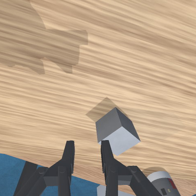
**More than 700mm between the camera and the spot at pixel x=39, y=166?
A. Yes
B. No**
A. Yes

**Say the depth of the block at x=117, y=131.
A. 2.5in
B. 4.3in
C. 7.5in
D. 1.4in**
C. 7.5in

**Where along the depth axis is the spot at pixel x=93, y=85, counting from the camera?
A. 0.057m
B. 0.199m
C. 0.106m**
B. 0.199m

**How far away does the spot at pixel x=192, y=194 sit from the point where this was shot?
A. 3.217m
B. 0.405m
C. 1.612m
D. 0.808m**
B. 0.405m

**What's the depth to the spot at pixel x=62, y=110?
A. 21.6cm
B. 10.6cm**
A. 21.6cm

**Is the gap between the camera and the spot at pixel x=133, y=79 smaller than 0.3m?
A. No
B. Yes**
B. Yes

